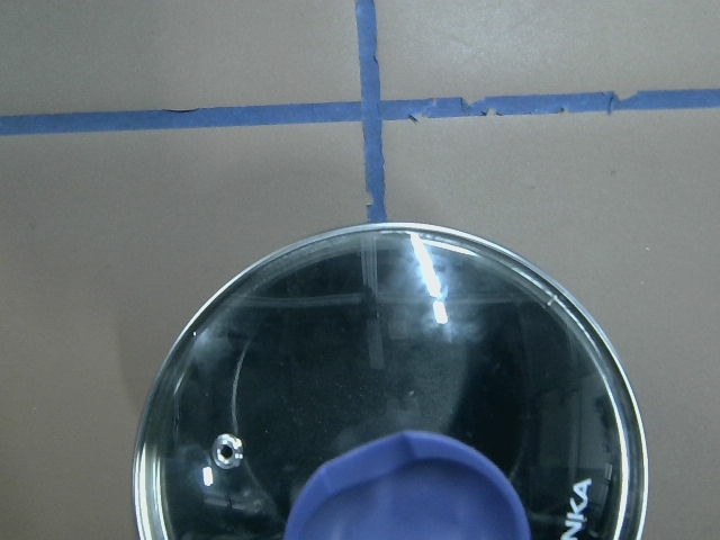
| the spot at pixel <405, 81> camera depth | 270 millimetres |
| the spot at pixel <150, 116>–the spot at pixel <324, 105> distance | 89 millimetres |
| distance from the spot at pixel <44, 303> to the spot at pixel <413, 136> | 207 millimetres |
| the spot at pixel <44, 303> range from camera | 265 millimetres |
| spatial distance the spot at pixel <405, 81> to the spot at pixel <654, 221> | 150 millimetres |
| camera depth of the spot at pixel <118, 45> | 266 millimetres |
